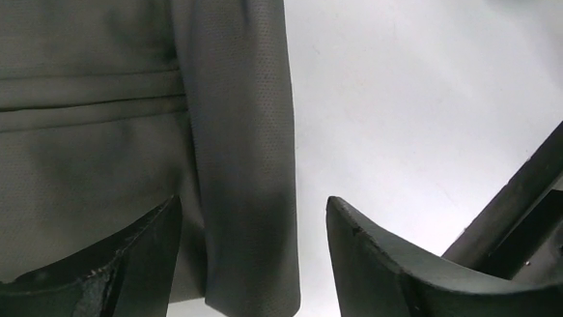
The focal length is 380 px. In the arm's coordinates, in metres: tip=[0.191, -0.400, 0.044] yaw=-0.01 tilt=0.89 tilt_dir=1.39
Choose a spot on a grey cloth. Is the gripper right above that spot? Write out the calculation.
Grey cloth: pixel (117, 76)
Where the gripper would land: (252, 207)
Offset right in the picture: about -0.055 m
Offset up in the picture: about 0.055 m
Picture right, in the arm's axes = (cos(yaw), sin(yaw)) = (cos(-0.01), sin(-0.01)) = (1.000, -0.010)
Picture up, in the arm's axes = (-sin(yaw), cos(yaw)) = (0.010, 1.000)
Move = offset right * picture right + offset up * picture up = -0.055 * (1.000, -0.010) + 0.055 * (0.010, 1.000) = (-0.054, 0.056) m
Target = tip + move = (0.191, -0.400) + (-0.054, 0.056) = (0.137, -0.344) m
Length of the move = sqrt((-0.054)^2 + 0.056^2) = 0.078 m
Lined up (within 0.02 m)? 0.078 >= 0.02, so no
